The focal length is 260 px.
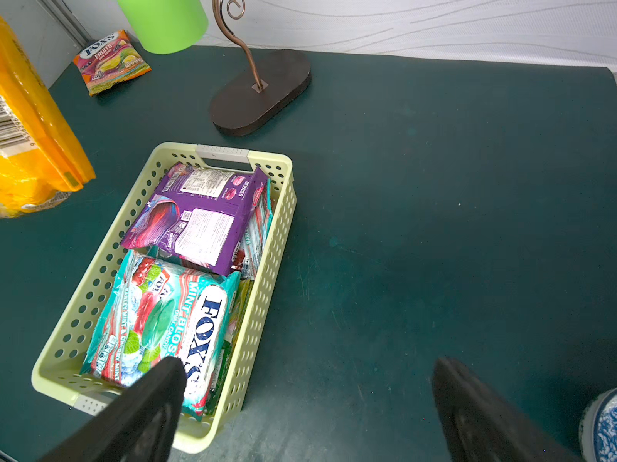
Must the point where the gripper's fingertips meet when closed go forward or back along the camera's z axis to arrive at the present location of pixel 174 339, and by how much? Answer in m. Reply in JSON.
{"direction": "forward", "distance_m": 0.179}

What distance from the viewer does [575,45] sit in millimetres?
413

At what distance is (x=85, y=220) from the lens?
44.1cm

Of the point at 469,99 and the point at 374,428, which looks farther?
the point at 469,99

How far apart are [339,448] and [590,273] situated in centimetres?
35.0

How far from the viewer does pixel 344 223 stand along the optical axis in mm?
381

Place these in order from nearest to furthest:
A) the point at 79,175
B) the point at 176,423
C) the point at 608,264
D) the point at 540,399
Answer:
1. the point at 176,423
2. the point at 79,175
3. the point at 540,399
4. the point at 608,264

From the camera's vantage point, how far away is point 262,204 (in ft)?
1.152

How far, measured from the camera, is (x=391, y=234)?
0.366m

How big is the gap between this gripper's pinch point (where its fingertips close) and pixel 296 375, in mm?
239

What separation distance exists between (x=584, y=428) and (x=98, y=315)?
1.687ft

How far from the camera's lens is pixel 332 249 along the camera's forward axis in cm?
36.7

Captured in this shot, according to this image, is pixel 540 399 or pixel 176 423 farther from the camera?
pixel 540 399

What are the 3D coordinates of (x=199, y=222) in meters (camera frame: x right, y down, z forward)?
(-0.137, -0.010, 0.324)

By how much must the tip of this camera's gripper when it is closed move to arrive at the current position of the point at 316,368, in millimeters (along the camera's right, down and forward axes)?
(11, 102, 213)

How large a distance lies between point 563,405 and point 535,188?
0.249 meters

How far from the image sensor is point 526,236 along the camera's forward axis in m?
0.343

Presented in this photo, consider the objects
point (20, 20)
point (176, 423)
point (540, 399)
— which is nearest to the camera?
point (176, 423)

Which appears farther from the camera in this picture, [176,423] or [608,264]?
[608,264]

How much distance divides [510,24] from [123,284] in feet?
2.232

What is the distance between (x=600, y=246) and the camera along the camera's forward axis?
328 mm

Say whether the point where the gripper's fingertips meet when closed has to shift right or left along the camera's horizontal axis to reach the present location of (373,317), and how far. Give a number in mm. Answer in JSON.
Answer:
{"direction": "right", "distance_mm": 82}

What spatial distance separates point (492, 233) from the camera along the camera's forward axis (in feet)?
1.147

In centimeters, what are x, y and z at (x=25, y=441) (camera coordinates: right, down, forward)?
(-34.5, 23.9, 31.5)

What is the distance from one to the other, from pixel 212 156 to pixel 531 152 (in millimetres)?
469

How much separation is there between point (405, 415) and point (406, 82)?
49.0cm

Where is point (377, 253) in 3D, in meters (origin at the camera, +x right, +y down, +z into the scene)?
(0.094, 0.028, 0.357)
